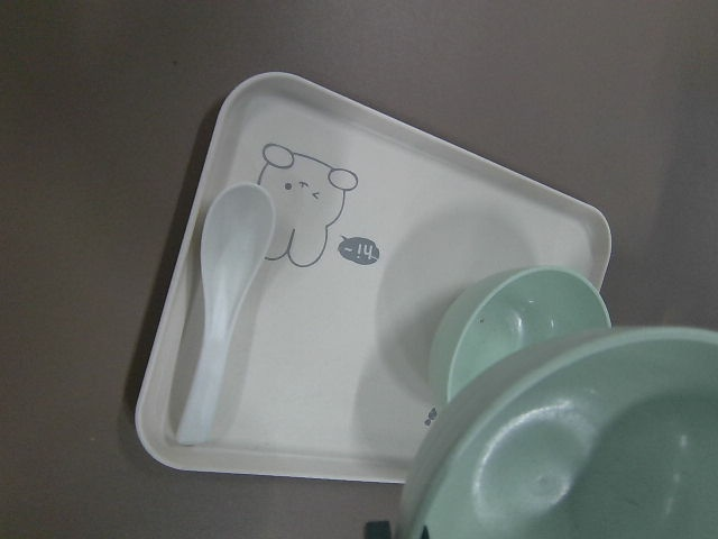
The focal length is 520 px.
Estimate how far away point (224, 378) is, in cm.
29.4
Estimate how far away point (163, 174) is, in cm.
26.6
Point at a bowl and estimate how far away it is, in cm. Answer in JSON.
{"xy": [514, 309], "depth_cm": 36.0}
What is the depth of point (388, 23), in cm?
30.7
